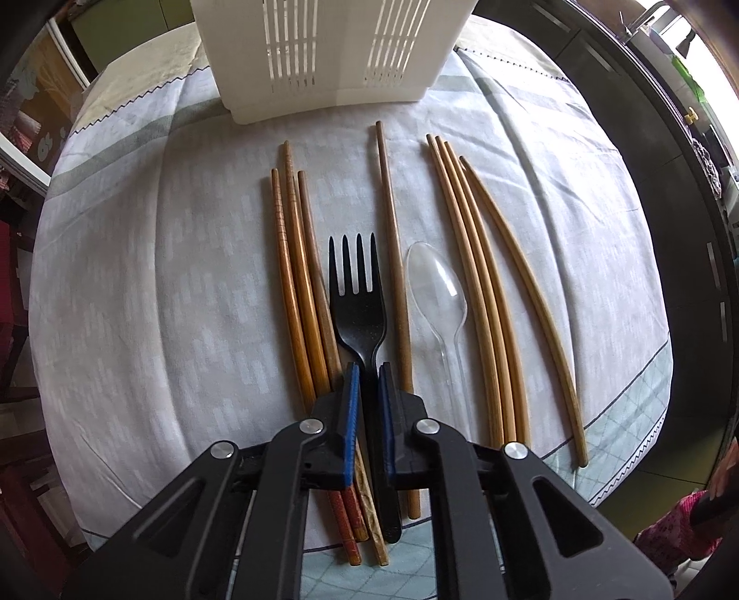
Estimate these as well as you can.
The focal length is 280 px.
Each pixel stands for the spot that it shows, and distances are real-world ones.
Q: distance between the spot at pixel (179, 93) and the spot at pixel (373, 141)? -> 16.0 centimetres
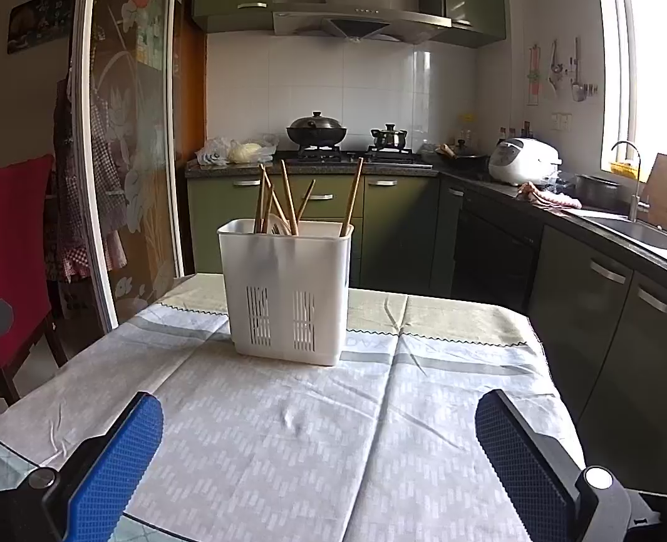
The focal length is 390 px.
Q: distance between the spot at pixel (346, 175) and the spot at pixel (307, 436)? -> 161.3 centimetres
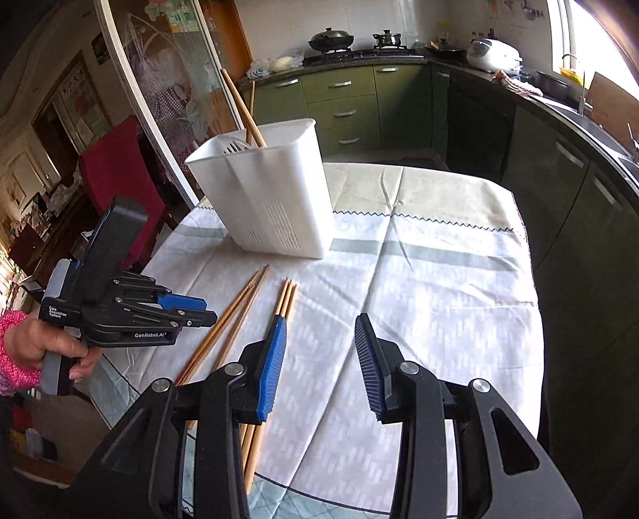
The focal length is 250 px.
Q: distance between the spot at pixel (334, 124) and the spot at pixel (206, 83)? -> 90.3 centimetres
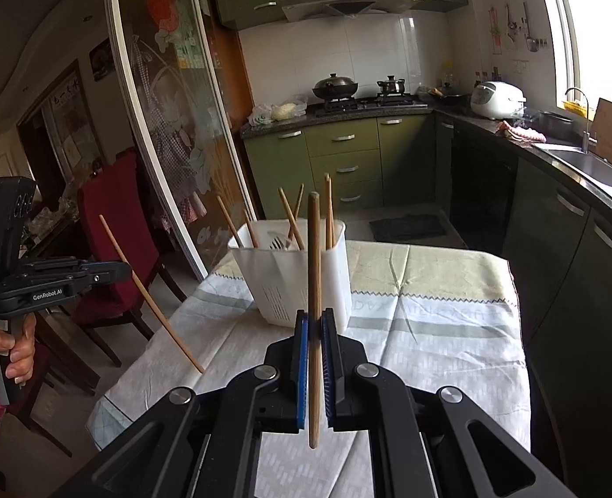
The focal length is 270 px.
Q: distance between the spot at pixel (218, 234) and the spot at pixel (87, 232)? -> 63.0 centimetres
